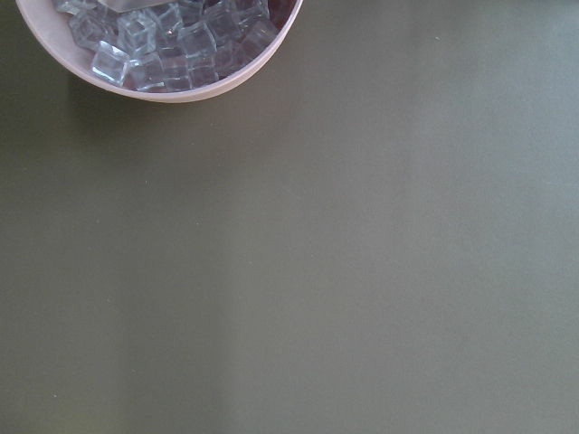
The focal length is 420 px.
how far away is the point at (508, 150) from the camera in this shot
Answer:
It's roughly 37.0 centimetres from the lens.
Is the point at (172, 35) farther from the camera than the point at (562, 400), or is it the other way around?
Answer:
The point at (562, 400) lies farther out.
Looking at this photo, what's the depth of the point at (548, 324)?
Answer:
Looks like 37.0 centimetres.
Let me check the distance from the point at (548, 324) to the point at (164, 116).
Answer:
Around 38.5 centimetres, point to point.
If you stretched a string from the point at (269, 84) straight to the point at (156, 367), how long would it be?
Answer:
Estimated: 26.6 centimetres.
Measure the point at (562, 400) to the point at (172, 35), straight line.
Answer:
About 44.7 centimetres.
Is the point at (269, 84) nearer than 30 centimetres to the camera or not?
Answer:
no
what is distance of the point at (164, 116) to the camera
Answer:
Maybe 36.4 centimetres.
